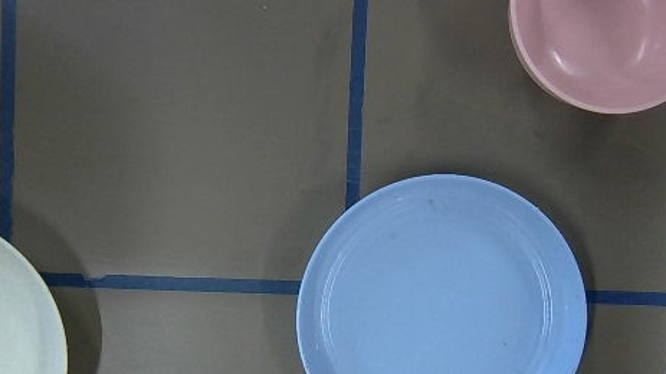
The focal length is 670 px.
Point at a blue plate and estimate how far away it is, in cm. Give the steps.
Position in the image: (442, 314)
Edges: (297, 318), (587, 318)
Span in the image = 587 - 297 = 290 px
Real span ~ 20.3 cm
Distance from the camera = focal length * real span / span in the image = 670 * 20.3 / 290 = 46.9 cm
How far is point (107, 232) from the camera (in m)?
0.47
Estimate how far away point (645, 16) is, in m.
0.46
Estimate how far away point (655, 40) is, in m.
0.45
